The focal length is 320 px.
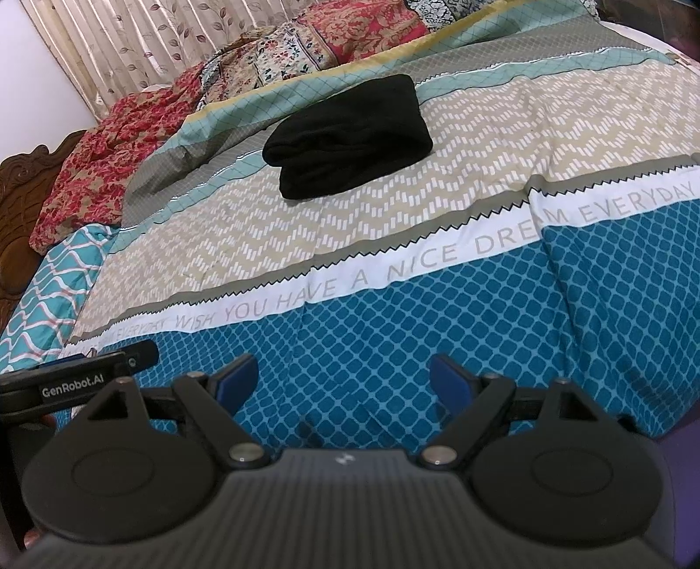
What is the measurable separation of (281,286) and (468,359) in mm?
200

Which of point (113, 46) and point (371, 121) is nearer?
point (371, 121)

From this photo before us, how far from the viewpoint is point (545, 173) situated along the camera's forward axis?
0.787ft

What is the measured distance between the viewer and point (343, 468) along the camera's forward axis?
0.05 metres

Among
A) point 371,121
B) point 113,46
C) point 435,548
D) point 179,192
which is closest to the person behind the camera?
point 435,548

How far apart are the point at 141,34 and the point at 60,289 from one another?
1194 millimetres

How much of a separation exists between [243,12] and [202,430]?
58.69 inches

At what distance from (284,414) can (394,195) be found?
0.24 meters

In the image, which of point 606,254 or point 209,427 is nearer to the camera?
point 209,427

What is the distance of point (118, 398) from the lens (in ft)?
0.23

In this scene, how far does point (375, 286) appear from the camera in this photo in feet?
0.88

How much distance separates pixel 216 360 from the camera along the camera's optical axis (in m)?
0.30

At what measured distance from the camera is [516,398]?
3.22 inches

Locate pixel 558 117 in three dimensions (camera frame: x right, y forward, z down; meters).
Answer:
(0.251, 0.282, -0.192)

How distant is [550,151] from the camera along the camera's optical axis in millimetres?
256

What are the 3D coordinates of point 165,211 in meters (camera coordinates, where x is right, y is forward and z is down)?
(-0.419, 0.686, -0.170)

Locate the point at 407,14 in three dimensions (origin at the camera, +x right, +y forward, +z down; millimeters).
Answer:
(152, 556, -618)

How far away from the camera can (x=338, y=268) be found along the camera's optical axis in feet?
0.99

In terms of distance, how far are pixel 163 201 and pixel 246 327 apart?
2.027ft

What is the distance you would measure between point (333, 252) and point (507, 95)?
335 mm

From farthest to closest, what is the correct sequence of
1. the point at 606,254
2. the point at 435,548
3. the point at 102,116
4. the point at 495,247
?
1. the point at 102,116
2. the point at 495,247
3. the point at 606,254
4. the point at 435,548

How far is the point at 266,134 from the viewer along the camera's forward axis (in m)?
0.65

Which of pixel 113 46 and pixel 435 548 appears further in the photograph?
pixel 113 46
